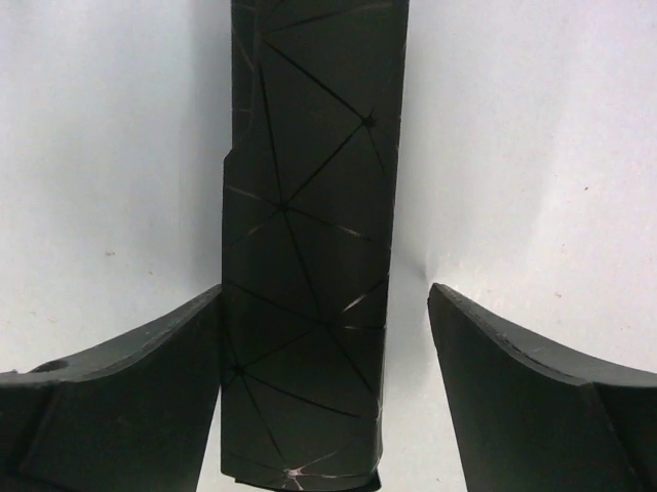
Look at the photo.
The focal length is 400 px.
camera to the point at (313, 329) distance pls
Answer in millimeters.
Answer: It's about 125 mm away.
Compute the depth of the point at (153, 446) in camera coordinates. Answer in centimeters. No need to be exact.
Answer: It's 8 cm away.
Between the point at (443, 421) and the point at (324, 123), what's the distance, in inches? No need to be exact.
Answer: Straight line: 5 in.
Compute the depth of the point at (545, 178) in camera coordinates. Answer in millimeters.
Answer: Depth: 155 mm.
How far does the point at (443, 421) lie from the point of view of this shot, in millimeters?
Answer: Roughly 166 mm from the viewpoint.
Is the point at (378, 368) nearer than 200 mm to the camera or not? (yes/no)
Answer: yes
